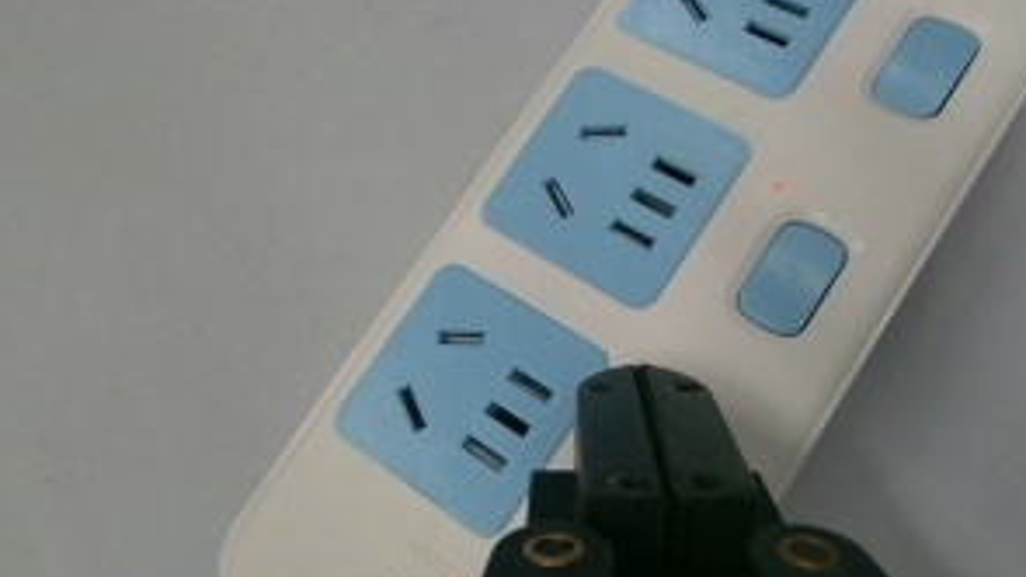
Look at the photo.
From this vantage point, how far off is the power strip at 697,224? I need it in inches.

It's about 4.7 in away.

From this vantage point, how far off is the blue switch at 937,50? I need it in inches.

It's about 4.7 in away.

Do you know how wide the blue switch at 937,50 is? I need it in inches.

Something like 0.4 in.

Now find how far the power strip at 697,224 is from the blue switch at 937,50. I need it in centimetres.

~4.8 cm

